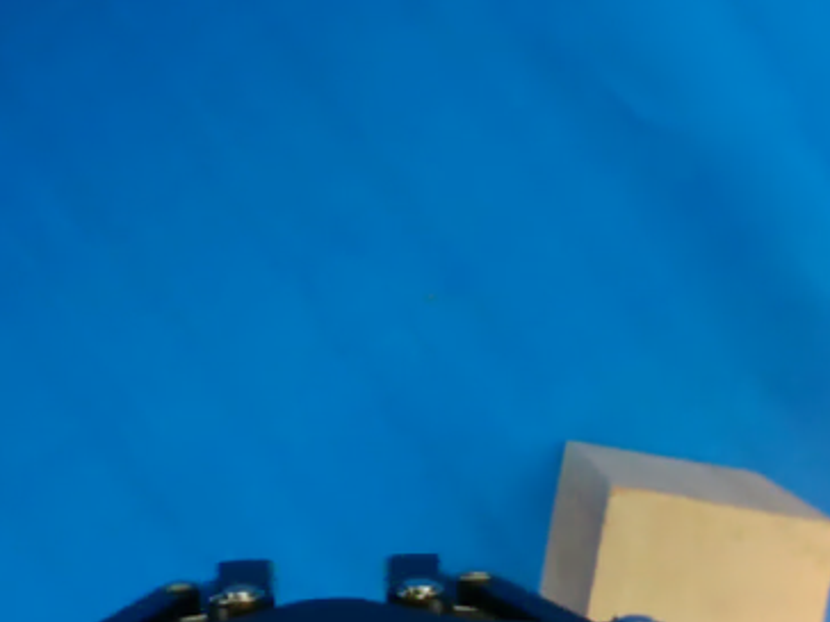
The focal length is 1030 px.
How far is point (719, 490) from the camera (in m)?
0.300
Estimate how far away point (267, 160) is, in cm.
34.0
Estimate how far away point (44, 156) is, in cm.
34.4
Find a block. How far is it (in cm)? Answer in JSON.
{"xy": [689, 547], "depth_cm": 28.5}
